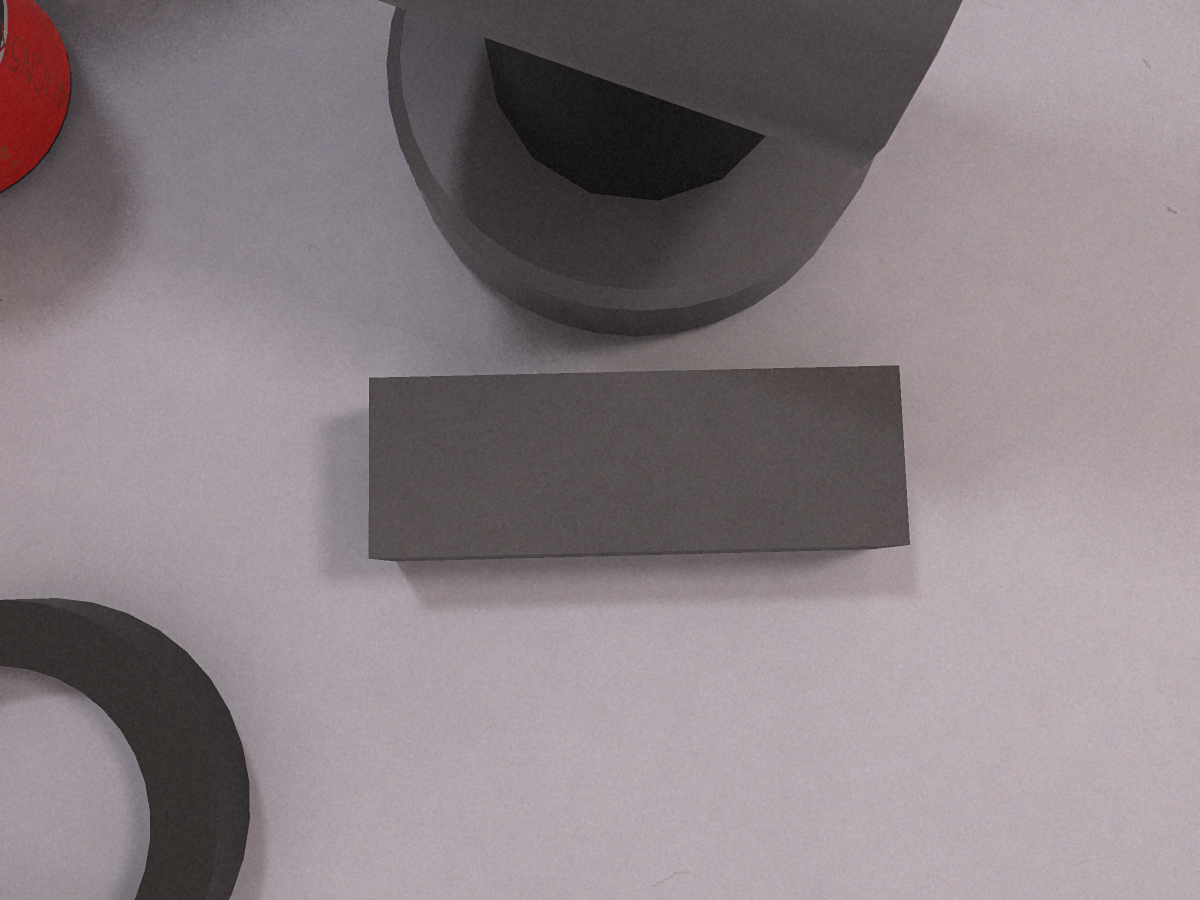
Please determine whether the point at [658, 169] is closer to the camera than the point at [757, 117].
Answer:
no
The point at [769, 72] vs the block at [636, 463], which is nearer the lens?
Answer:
the point at [769, 72]
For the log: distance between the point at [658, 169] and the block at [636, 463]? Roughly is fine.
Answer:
about 7 cm
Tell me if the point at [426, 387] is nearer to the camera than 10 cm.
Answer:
no
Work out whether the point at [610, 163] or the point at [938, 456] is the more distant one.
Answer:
the point at [938, 456]
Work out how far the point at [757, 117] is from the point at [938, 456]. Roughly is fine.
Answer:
about 14 cm
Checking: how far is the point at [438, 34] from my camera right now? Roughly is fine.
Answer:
about 26 cm
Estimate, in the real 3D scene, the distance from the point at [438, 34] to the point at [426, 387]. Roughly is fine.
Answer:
about 9 cm
